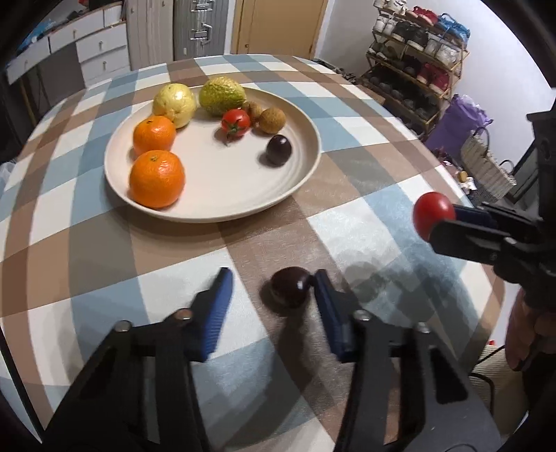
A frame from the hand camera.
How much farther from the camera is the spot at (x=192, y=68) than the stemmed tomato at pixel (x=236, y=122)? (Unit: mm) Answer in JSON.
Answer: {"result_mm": 166}
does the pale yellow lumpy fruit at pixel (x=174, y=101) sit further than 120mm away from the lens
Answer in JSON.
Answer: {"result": true}
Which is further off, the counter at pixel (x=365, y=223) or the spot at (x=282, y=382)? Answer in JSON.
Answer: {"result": "counter at pixel (x=365, y=223)"}
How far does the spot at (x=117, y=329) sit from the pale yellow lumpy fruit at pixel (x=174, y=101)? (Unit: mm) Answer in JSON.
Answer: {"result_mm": 220}
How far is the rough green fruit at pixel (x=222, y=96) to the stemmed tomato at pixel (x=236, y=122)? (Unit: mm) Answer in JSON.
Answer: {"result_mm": 48}
